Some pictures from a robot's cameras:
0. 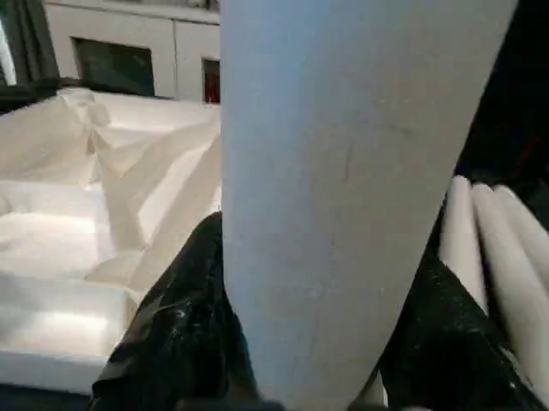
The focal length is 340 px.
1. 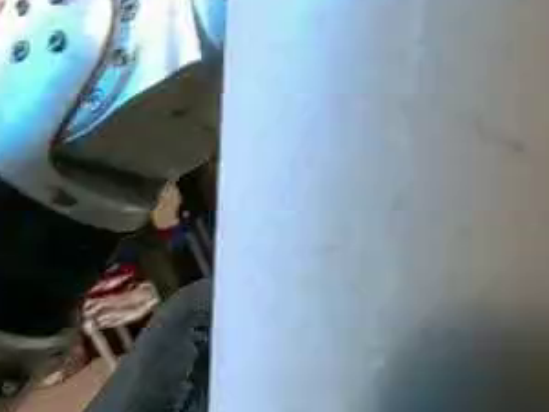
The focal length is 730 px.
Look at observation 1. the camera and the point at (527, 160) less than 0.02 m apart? No.
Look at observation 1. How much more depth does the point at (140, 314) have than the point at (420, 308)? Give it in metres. 2.167 m.
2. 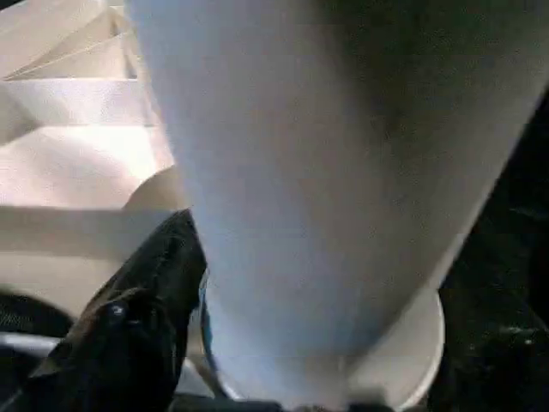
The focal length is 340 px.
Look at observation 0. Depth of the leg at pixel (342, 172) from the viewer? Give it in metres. 0.049 m.
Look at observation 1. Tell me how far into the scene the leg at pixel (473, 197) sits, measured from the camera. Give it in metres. 0.052 m.
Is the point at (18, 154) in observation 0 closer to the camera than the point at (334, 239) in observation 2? No.
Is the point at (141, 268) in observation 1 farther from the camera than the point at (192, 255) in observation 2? Yes.
